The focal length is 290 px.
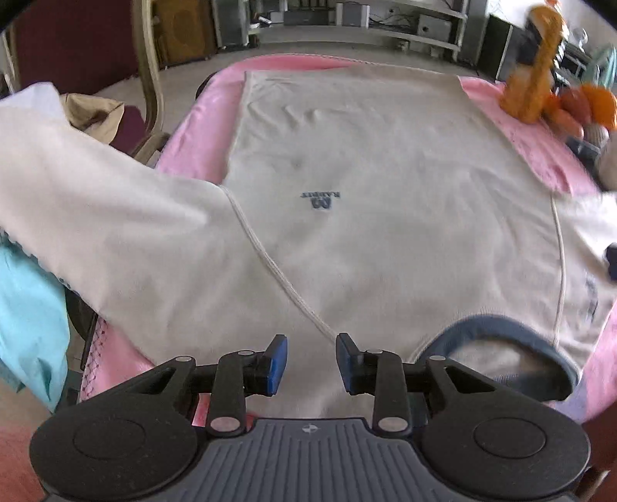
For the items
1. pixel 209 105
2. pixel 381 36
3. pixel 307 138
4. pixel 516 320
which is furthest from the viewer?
pixel 381 36

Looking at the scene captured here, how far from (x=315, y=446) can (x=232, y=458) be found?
0.018 m

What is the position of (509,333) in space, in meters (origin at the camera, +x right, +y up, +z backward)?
(0.143, -0.044, -0.168)

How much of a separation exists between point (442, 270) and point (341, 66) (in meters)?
0.409

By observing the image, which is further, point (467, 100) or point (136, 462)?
point (467, 100)

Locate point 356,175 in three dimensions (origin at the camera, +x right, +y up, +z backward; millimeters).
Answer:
(42, 89, -253)

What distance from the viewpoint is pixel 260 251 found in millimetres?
205

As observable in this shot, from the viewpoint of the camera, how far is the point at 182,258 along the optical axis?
0.646ft

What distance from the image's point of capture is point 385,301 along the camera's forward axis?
7.35 inches

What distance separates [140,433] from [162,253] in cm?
17.2

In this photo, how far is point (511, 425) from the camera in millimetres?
50

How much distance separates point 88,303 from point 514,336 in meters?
0.318

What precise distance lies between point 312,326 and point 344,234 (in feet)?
0.252

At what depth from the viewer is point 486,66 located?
150.4cm

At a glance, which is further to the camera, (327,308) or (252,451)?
(327,308)

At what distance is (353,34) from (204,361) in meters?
2.353

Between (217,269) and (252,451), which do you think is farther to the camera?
(217,269)

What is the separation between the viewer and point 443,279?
19.6 centimetres

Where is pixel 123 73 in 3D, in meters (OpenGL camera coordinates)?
(-0.284, 0.299, -0.284)

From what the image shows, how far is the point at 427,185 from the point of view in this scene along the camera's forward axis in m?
0.250

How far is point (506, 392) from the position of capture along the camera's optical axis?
6.3 centimetres

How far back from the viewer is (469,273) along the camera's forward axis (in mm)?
199

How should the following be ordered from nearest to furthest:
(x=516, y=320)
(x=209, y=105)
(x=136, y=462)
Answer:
(x=136, y=462) < (x=516, y=320) < (x=209, y=105)
